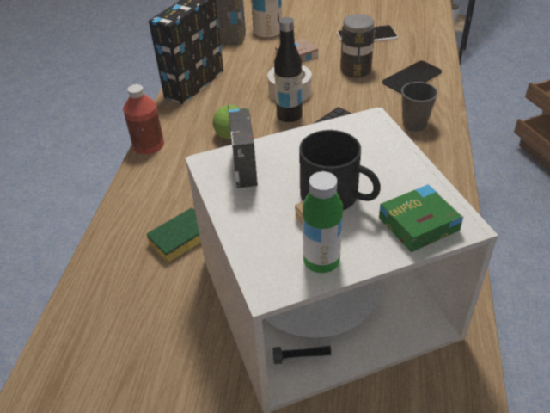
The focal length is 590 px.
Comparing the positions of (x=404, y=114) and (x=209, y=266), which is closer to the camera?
(x=209, y=266)

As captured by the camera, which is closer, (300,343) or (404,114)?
(300,343)

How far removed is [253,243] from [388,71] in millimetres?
876

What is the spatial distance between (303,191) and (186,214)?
366 millimetres

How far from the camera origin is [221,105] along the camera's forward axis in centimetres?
140.0

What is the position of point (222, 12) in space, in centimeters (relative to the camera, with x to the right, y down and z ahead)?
(-13.9, -50.9, 155.1)

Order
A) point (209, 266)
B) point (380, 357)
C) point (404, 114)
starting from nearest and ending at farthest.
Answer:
1. point (380, 357)
2. point (209, 266)
3. point (404, 114)

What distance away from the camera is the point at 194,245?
1070 millimetres

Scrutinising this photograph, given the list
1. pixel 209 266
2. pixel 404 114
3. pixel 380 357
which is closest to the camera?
pixel 380 357

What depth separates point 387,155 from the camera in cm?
87.5

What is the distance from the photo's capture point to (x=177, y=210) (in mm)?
1144

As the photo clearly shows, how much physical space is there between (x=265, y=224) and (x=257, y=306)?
5.24 inches

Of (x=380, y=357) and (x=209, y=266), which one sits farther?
(x=209, y=266)

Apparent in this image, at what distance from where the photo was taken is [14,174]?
264.6 centimetres

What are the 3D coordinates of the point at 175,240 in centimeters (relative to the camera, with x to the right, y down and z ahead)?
(-17.6, 6.0, 105.0)

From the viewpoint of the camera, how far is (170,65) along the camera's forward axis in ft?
4.419

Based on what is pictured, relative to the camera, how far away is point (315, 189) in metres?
0.638

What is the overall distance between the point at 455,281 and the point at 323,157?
0.270 m

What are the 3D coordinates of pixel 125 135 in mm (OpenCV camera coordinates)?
(-715, -338, 2823)

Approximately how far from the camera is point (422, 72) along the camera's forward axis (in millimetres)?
1454

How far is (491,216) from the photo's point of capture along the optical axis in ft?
7.650

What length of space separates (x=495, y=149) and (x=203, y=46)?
5.574 feet

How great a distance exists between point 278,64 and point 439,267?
22.74 inches
